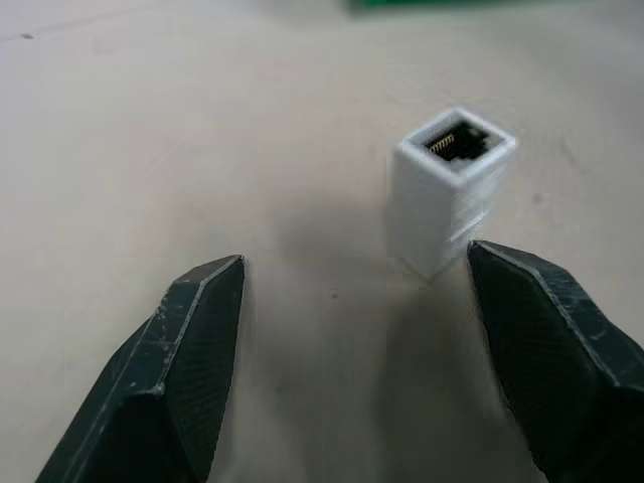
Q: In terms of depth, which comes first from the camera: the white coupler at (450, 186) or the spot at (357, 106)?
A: white coupler at (450, 186)
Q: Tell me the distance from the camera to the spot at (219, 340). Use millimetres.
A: 76
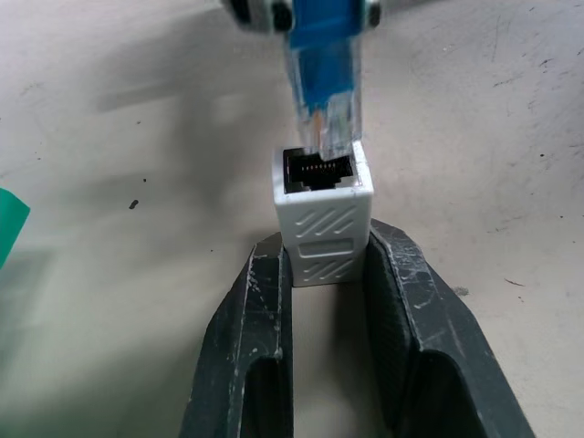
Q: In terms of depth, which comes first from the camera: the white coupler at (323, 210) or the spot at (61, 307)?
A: white coupler at (323, 210)
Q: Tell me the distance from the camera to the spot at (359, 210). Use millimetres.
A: 76
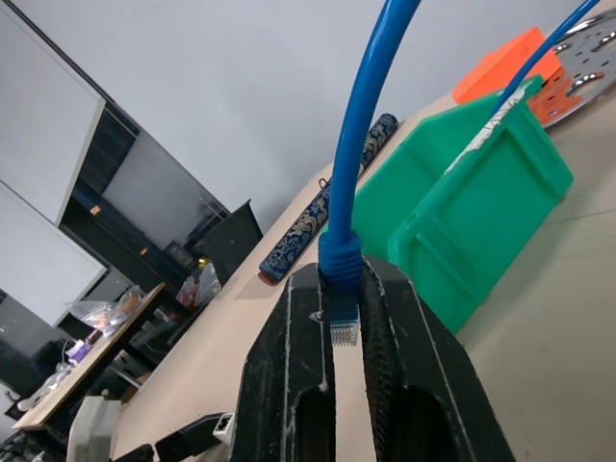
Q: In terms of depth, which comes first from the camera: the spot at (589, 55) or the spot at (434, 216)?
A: spot at (434, 216)
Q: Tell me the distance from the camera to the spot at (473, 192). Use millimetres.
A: 218
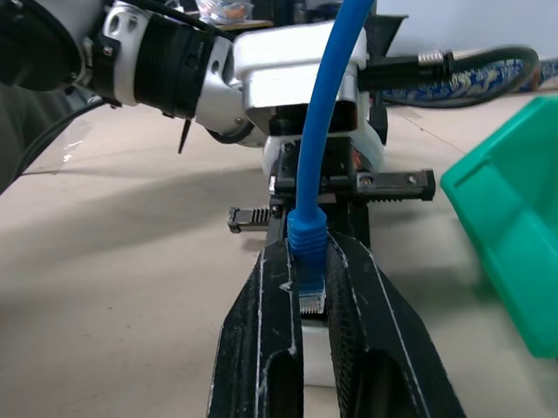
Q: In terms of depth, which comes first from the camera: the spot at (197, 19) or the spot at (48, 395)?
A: spot at (48, 395)
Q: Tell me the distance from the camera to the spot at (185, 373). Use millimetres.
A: 138
